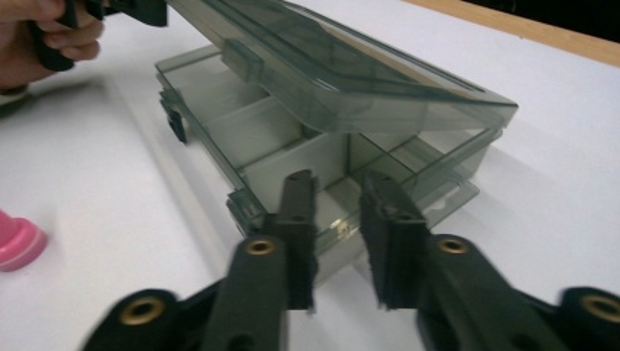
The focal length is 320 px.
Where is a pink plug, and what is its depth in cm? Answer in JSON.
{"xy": [22, 237], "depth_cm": 16.5}
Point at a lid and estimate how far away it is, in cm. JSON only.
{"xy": [354, 97], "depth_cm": 8.1}
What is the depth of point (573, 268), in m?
0.15
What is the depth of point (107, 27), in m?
0.41
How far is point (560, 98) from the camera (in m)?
0.24
